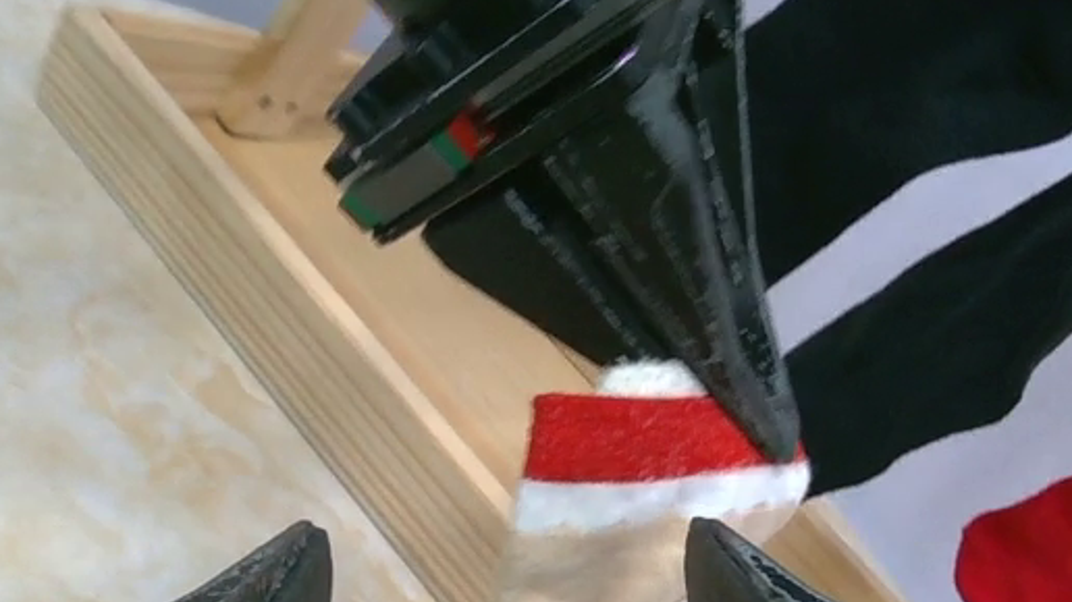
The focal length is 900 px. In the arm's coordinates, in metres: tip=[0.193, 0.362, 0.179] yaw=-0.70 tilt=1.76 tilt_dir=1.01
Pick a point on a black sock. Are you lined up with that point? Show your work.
Black sock: at (915, 372)
Where the gripper would land if lowered straight down: (508, 539)
Error right in the image ≈ 0.130 m
Error up in the image ≈ 0.125 m
Image right, in the arm's axes = (cos(yaw), sin(yaw)) = (cos(-0.70), sin(-0.70)) = (0.765, -0.644)
Image up, in the arm's axes = (-sin(yaw), cos(yaw)) = (0.644, 0.765)
Move = error right × image right + error up × image up = 0.130 × (0.765, -0.644) + 0.125 × (0.644, 0.765) = (0.180, 0.012) m
Target = tip + move = (0.193, 0.362) + (0.180, 0.012) = (0.373, 0.374) m
Distance to move = √(0.180² + 0.012²) = 0.180 m
Lined up (within 0.02 m)? 0.180 ≥ 0.02, so no
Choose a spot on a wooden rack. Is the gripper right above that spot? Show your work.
Wooden rack: at (327, 314)
Where the gripper would land if lowered straight down: (508, 539)
Error right in the image ≈ -0.017 m
Error up in the image ≈ 0.212 m
Image right, in the arm's axes = (cos(yaw), sin(yaw)) = (cos(-0.70), sin(-0.70)) = (0.765, -0.644)
Image up, in the arm's axes = (-sin(yaw), cos(yaw)) = (0.644, 0.765)
Move = error right × image right + error up × image up = -0.017 × (0.765, -0.644) + 0.212 × (0.644, 0.765) = (0.124, 0.173) m
Target = tip + move = (0.193, 0.362) + (0.124, 0.173) = (0.317, 0.535) m
Distance to move = √(0.124² + 0.173²) = 0.213 m
Lined up (within 0.02 m)? 0.213 ≥ 0.02, so no
